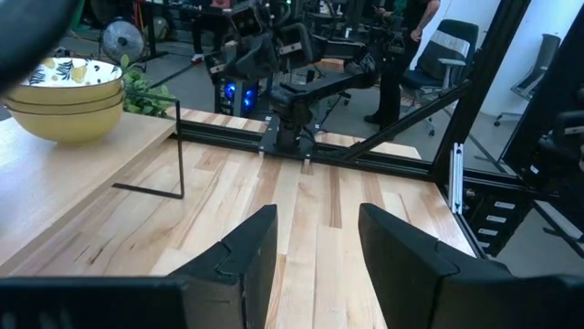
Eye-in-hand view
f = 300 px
range to the mini bowl located at <25, 108> from gripper tips (centimetres) = 34.1
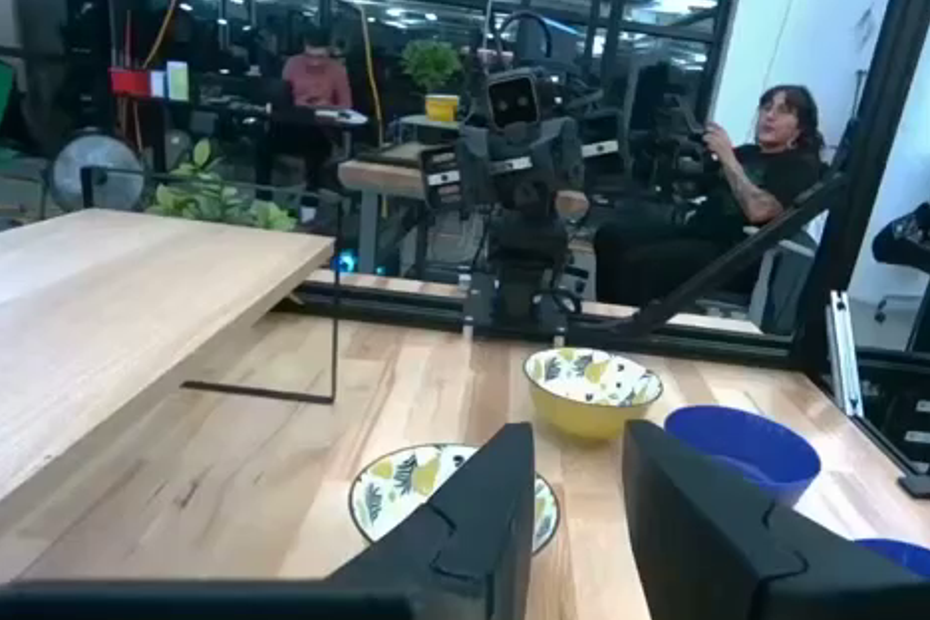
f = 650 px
range to the patterned bowl located at <398, 481> from gripper tips (centimetres) = 31.2
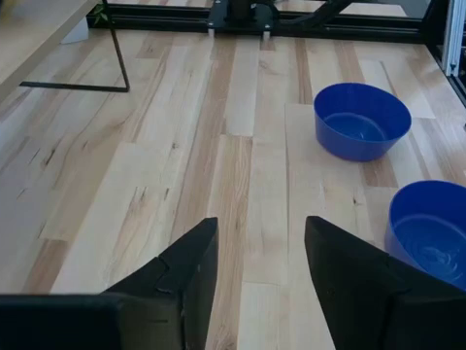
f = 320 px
range to the glossy blue mini bowl located at <454, 236> from gripper tips (centimetres) = 31.7
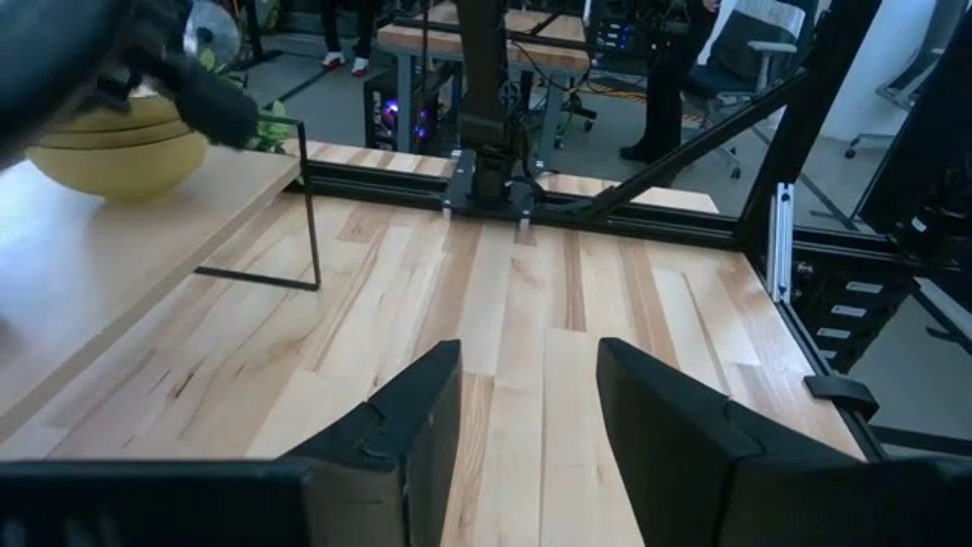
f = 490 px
range to the bowl located at <132, 173> from gripper tips (centimetres) = 33.4
